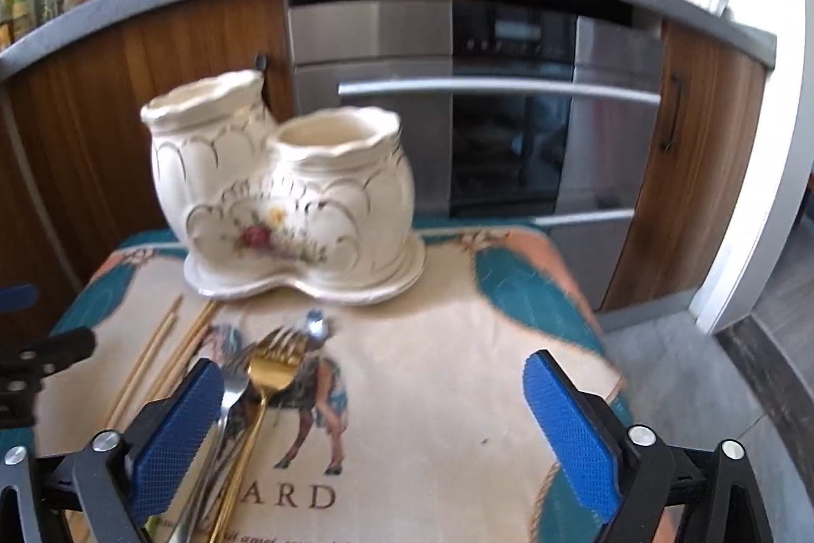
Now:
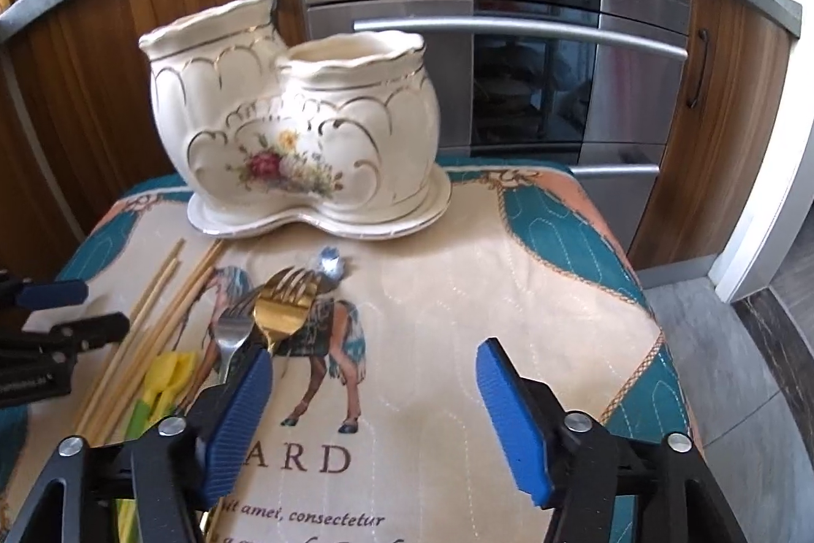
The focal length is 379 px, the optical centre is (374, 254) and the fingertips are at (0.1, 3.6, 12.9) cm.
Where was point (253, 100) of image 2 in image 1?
[246, 178]
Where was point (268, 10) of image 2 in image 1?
[260, 90]
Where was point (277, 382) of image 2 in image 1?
[269, 429]
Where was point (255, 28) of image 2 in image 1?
[248, 109]
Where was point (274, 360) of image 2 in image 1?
[266, 410]
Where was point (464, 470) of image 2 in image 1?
[434, 504]
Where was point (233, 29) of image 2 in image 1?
[229, 110]
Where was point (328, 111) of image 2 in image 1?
[313, 193]
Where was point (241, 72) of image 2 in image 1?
[236, 152]
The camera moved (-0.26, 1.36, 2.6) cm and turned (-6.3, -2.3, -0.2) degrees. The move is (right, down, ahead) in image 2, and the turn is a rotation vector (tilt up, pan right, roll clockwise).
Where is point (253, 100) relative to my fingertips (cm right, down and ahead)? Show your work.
Match in image 1: (246, 178)
Lens distortion: too large to triangulate
Depth ≈ 18.1 cm
Right of the camera ≈ -6.4 cm
Down from the camera ≈ -8.1 cm
Offset = (right, down, depth) - fingertips = (-6.4, -8.1, 18.1) - (0.1, 3.6, 12.9) = (-6.5, -11.7, 5.2) cm
Is that point where the fingertips would close? no
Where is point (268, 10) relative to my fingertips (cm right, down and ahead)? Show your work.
Match in image 1: (260, 90)
Lens distortion: too large to triangulate
Depth ≈ 17.5 cm
Right of the camera ≈ -6.0 cm
Down from the camera ≈ -13.8 cm
Offset = (right, down, depth) - fingertips = (-6.0, -13.8, 17.5) - (0.1, 3.6, 12.9) = (-6.1, -17.4, 4.6) cm
Is that point where the fingertips would close? no
